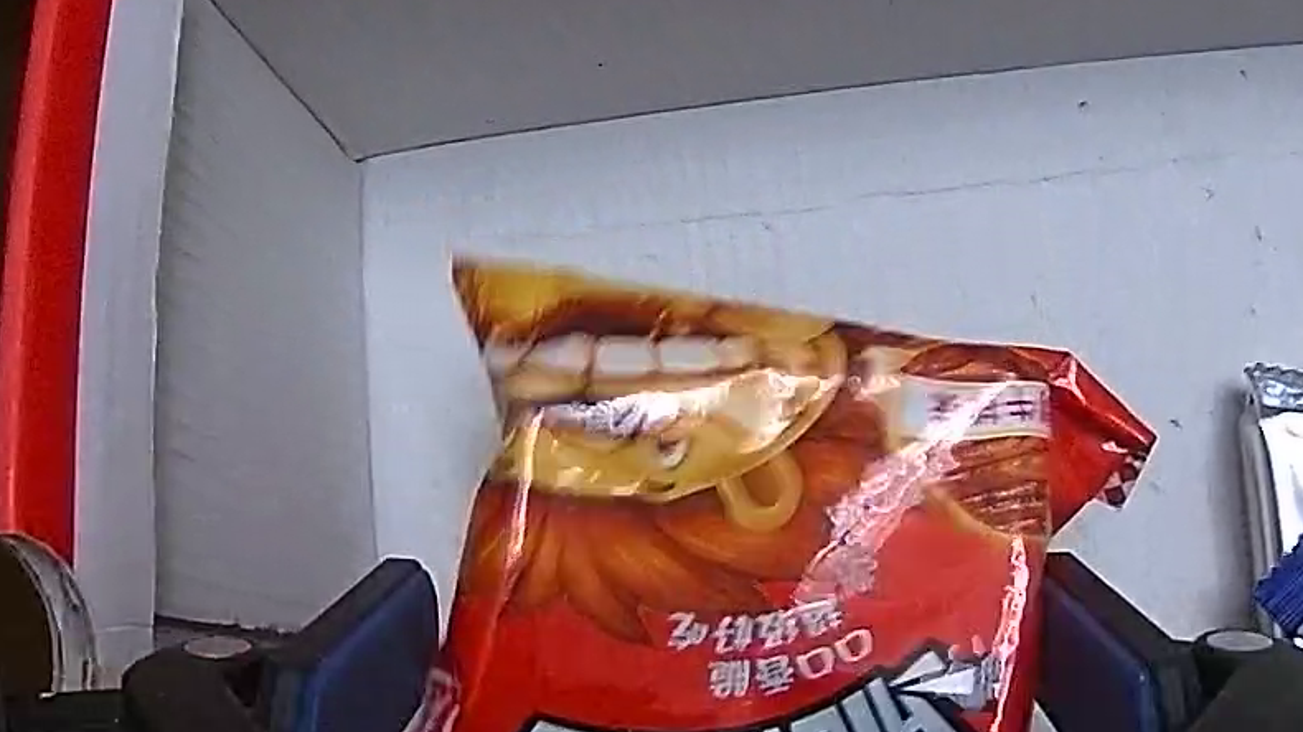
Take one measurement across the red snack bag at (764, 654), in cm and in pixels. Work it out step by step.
Actual size ≈ 6.3 cm
Endpoints: (454, 599), (1032, 703)
Apparent size = √((1032 − 454)² + (703 − 599)²) = 587 px
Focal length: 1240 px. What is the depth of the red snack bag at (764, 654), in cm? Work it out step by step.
Depth = focal length × actual size / apparent size = 1240 × 6.3 / 587 = 13.3 cm
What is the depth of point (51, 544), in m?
0.122
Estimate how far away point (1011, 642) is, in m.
0.128
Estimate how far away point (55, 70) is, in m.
0.136
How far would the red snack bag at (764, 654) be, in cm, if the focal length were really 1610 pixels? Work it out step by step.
Depth = focal length × actual size / apparent size = 1610 × 6.3 / 587 = 17.3 cm
